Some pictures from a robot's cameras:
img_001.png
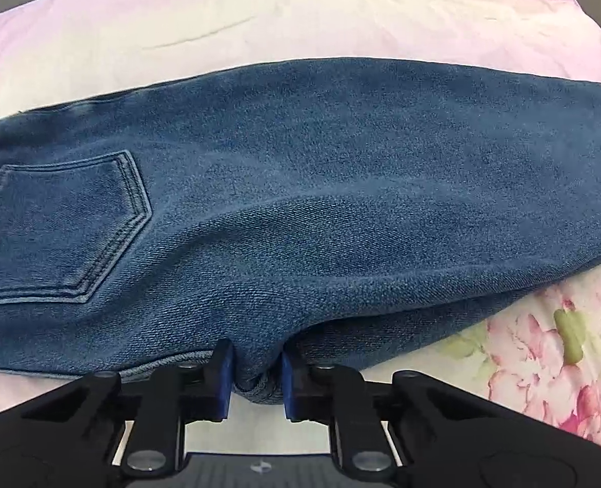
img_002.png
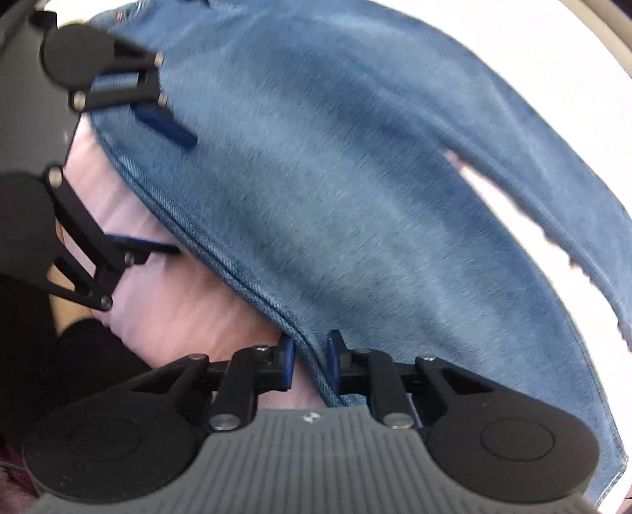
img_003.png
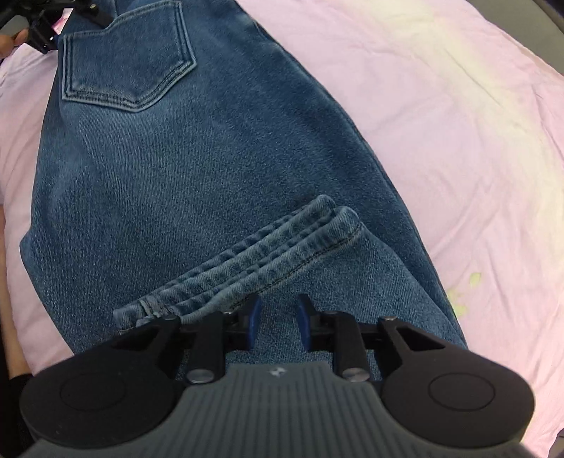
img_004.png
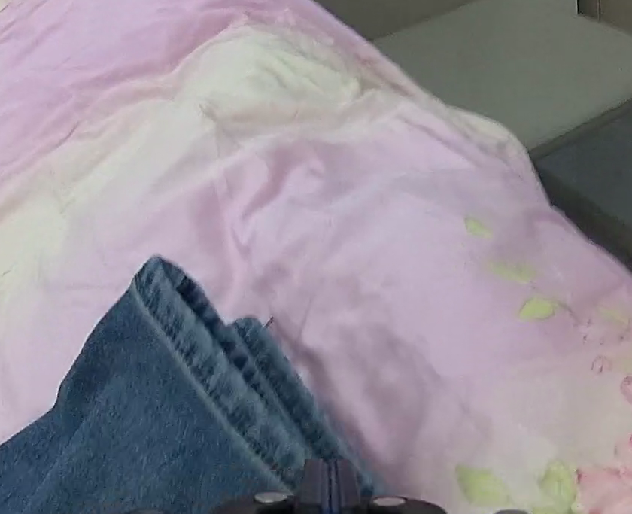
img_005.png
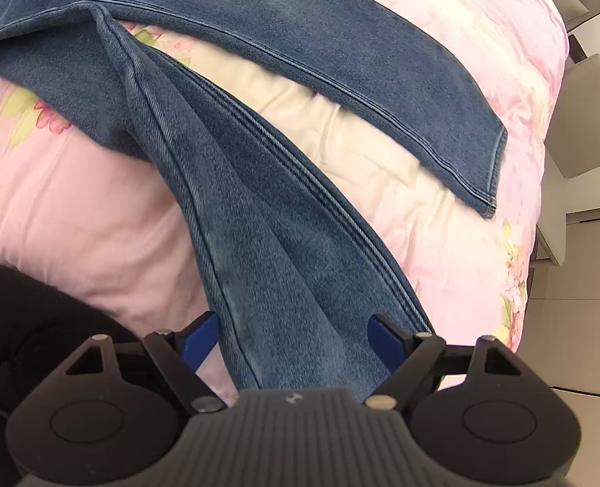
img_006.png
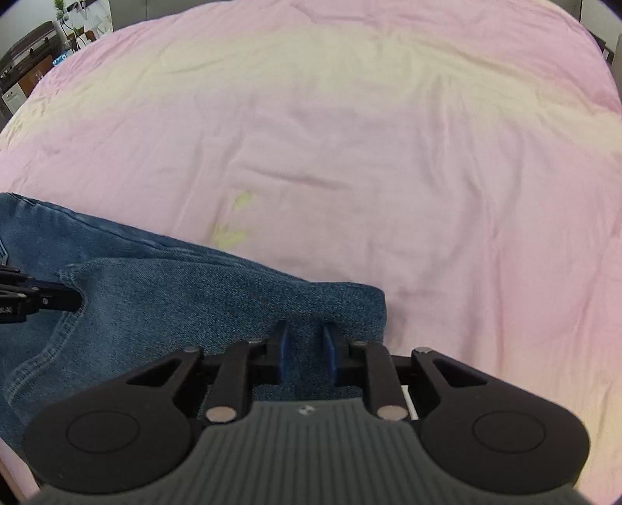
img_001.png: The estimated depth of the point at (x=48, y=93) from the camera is 35.3cm.
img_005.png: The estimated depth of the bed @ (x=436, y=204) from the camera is 27.5cm.
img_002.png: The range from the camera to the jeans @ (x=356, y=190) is 18.4cm.
